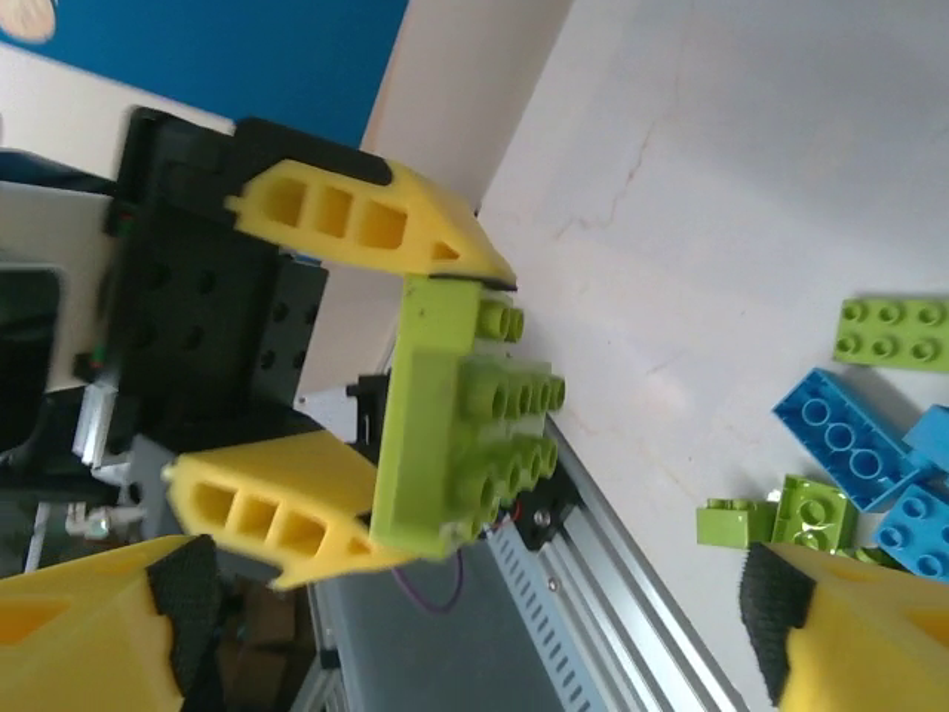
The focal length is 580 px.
- What's the camera's distance to the light blue lego near column 848, row 438? [inches] Number only.
= 10.7
- Depth estimate for the lime green brick near column 442, row 459, please. [inches] Number only.
= 4.2
- How far from the lime green brick near column 442, row 459 is the light blue lego near column 848, row 438? [inches] Number only.
= 9.7
